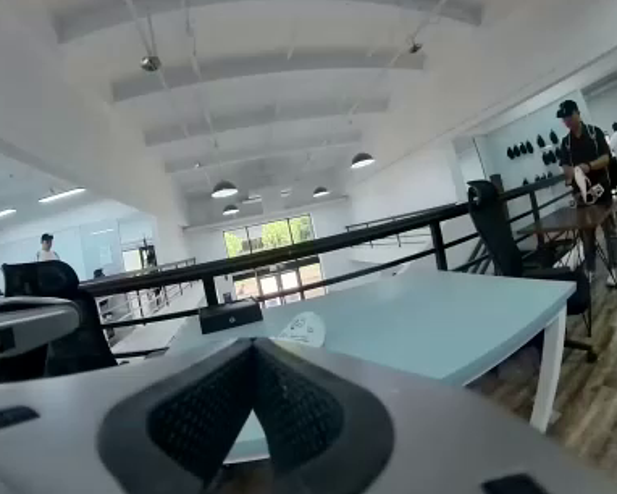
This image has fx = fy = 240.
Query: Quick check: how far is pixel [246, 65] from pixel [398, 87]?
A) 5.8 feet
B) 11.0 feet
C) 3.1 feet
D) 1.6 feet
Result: B) 11.0 feet
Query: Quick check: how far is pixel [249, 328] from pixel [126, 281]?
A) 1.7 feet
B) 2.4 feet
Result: B) 2.4 feet
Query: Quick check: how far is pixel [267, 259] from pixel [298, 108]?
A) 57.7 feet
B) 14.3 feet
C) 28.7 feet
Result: B) 14.3 feet
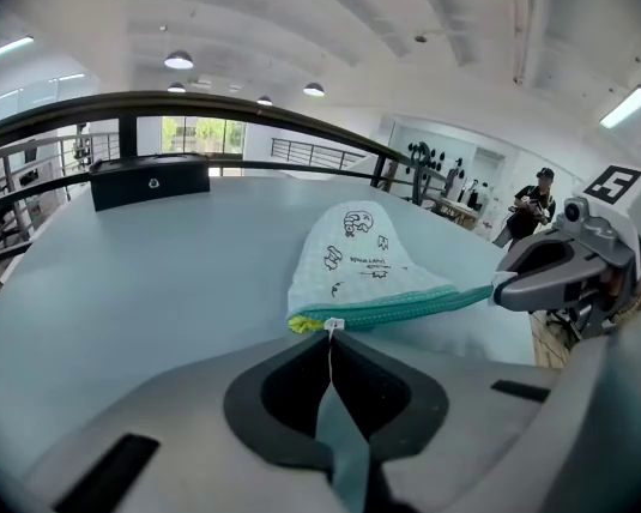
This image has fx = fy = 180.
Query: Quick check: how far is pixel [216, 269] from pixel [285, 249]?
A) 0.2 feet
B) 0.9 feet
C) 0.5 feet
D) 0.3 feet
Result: D) 0.3 feet
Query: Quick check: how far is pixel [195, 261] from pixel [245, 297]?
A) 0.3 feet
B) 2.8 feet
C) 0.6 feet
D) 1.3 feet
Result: A) 0.3 feet
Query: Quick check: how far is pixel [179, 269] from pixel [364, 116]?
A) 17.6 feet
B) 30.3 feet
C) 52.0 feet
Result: A) 17.6 feet
